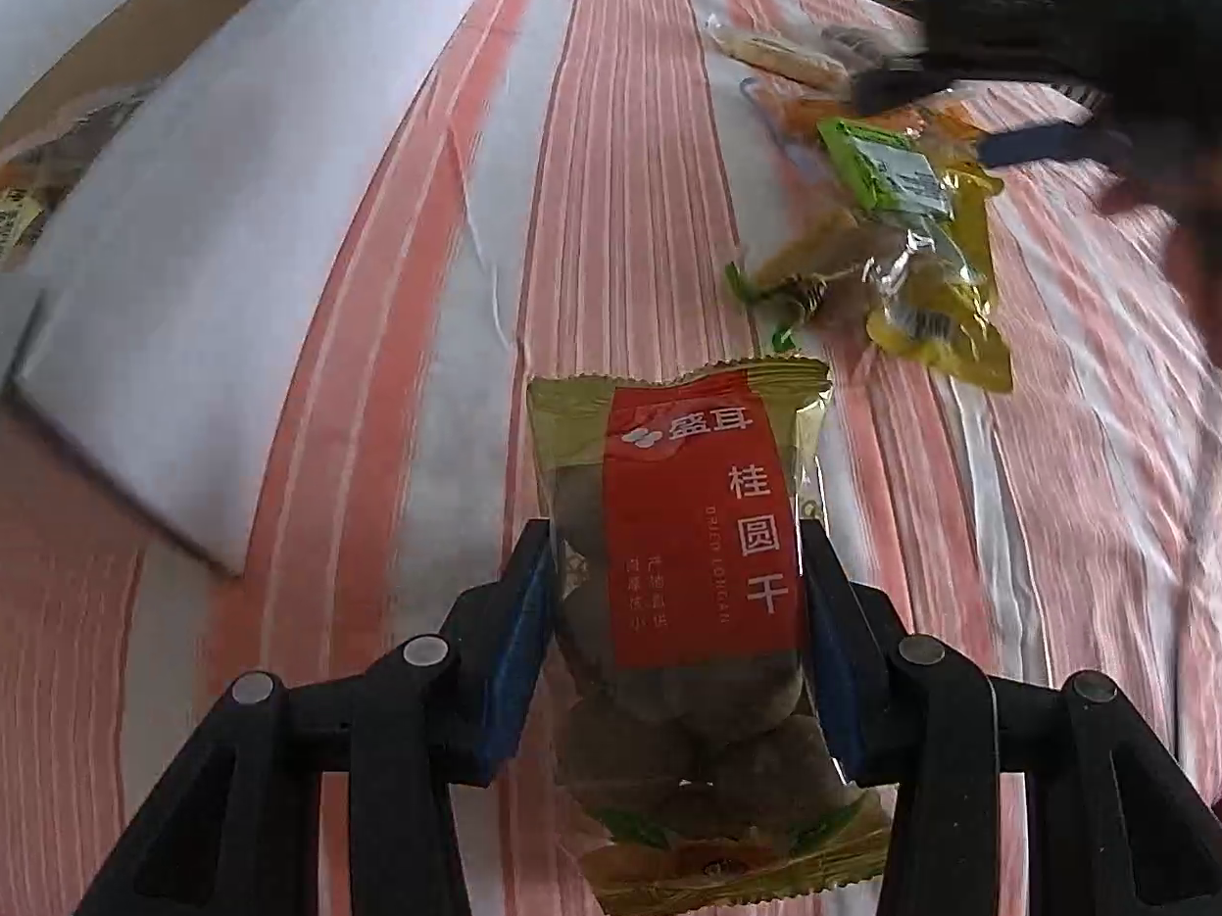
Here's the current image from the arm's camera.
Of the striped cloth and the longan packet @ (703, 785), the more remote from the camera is the striped cloth.
